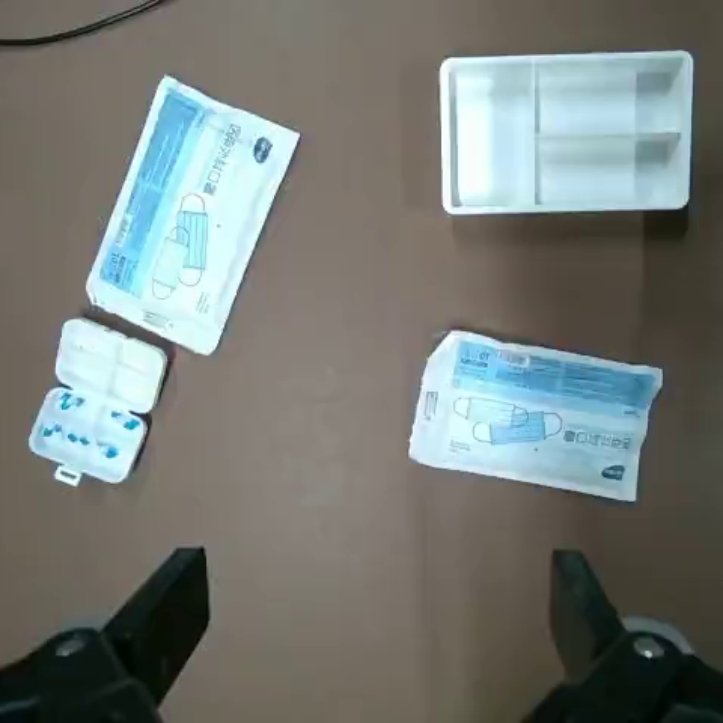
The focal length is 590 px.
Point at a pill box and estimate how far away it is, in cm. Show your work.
Position in the image: (88, 428)
Endpoints: (72, 485), (119, 333)
Size in pixels = sqrt((119 - 72)**2 + (485 - 333)**2) = 159 px
Actual size ~ 17.6 cm
Depth = focal length * actual size / size in pixels = 590 * 17.6 / 159 = 65.3 cm
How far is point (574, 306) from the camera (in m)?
0.603
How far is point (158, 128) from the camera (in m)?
0.583
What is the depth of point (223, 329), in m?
0.612
